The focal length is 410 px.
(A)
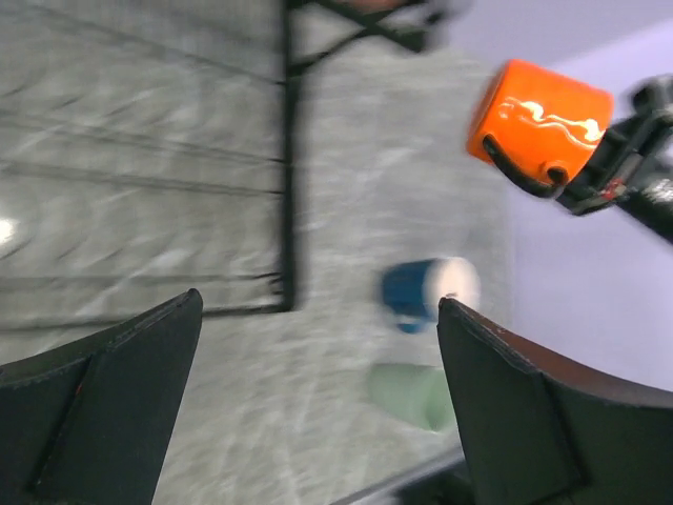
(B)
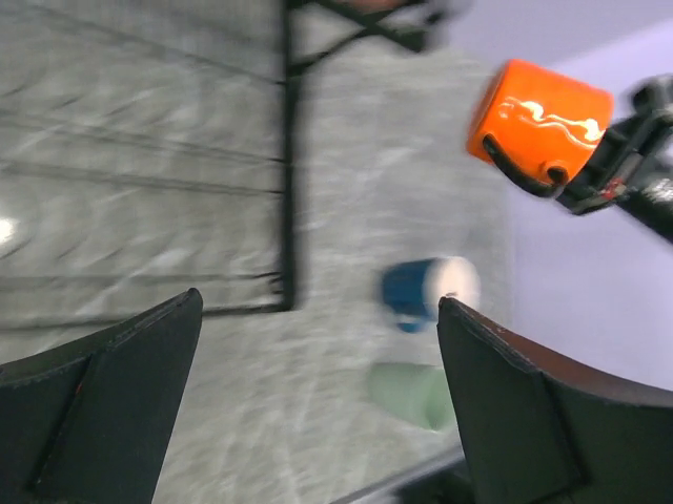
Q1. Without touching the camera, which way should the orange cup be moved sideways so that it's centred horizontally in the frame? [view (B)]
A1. Left

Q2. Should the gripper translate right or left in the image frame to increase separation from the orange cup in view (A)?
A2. Left

